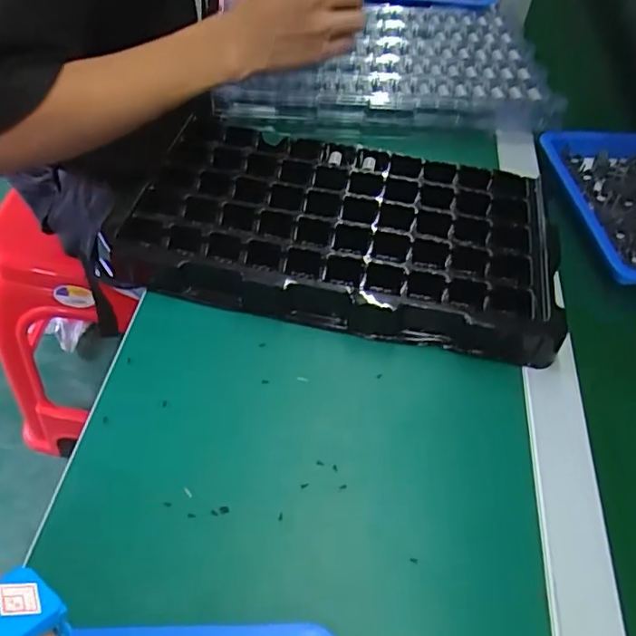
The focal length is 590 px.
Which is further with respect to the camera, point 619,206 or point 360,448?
point 619,206

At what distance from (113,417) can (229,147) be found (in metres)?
0.28

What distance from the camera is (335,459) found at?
383 mm

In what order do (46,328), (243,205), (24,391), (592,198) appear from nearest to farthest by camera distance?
(243,205) → (592,198) → (24,391) → (46,328)

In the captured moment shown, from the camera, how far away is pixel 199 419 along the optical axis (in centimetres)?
39.8

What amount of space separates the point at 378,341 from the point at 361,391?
0.168 feet

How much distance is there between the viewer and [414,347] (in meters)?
0.45

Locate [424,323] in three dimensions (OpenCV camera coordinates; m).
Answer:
(0.081, 0.004, 0.445)

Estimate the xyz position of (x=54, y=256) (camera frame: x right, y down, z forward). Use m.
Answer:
(-0.353, -0.082, 0.787)

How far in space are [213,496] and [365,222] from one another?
25.6 cm

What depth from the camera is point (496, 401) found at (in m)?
0.41

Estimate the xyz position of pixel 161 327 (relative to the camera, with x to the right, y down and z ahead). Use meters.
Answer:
(-0.119, 0.007, 0.447)

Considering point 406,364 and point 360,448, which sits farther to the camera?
point 406,364

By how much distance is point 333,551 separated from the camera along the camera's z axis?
13.73 inches

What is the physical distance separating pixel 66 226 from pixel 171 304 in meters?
0.30

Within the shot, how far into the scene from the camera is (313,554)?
347mm

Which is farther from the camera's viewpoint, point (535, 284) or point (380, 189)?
point (380, 189)

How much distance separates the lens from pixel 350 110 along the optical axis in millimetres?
612

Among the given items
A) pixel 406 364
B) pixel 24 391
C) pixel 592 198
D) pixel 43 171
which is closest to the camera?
pixel 406 364

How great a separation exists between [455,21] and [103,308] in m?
0.57

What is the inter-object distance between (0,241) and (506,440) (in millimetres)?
717

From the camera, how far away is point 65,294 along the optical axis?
0.81m

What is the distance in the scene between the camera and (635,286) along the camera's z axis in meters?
0.51
